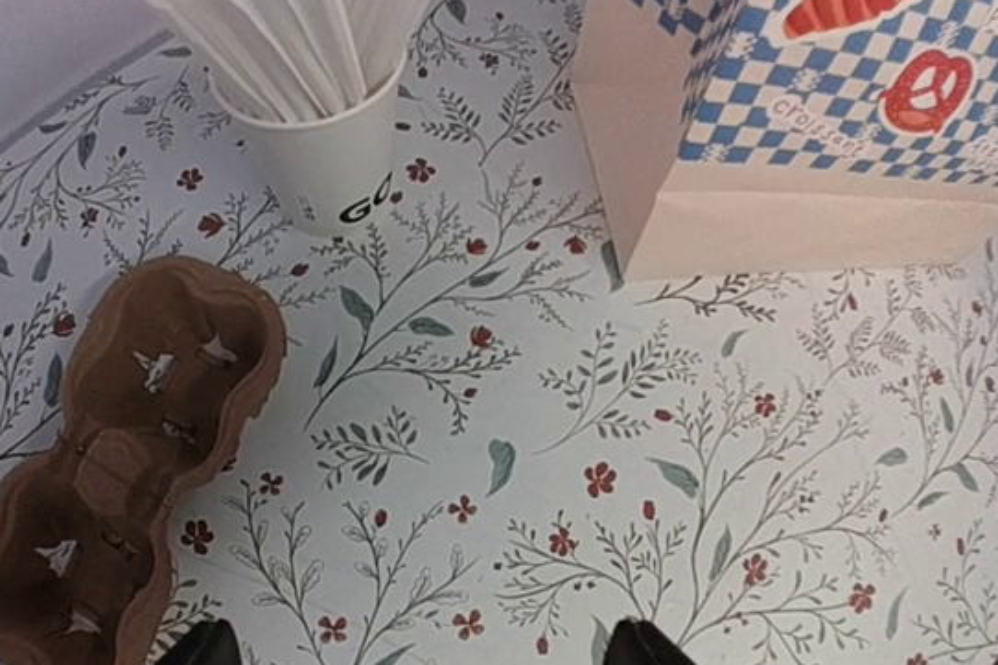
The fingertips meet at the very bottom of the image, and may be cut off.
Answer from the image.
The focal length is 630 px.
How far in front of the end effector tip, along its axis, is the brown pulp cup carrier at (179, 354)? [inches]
8.5 in.

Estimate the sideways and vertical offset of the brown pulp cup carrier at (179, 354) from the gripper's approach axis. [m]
Left by 0.129 m, then down by 0.056 m.

